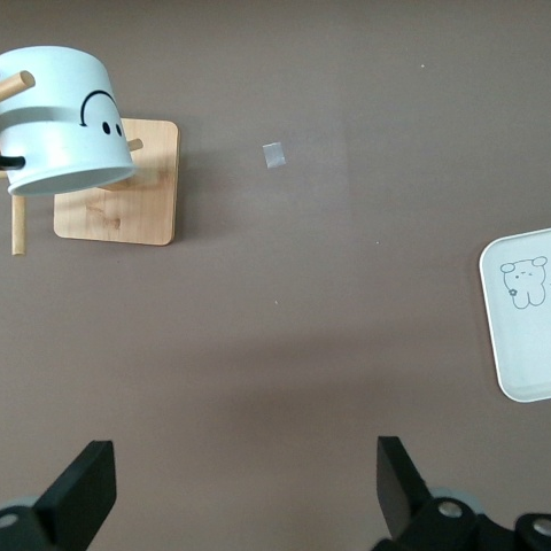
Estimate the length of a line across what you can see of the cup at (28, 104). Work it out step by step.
Real span ≈ 11.1 cm
Opposite edges: (13, 51), (54, 193)
Apparent span = √((54 - 13)² + (193 - 51)²) = 148 px
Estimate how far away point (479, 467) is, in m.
0.596
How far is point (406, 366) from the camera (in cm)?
58.9
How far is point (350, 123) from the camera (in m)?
0.566
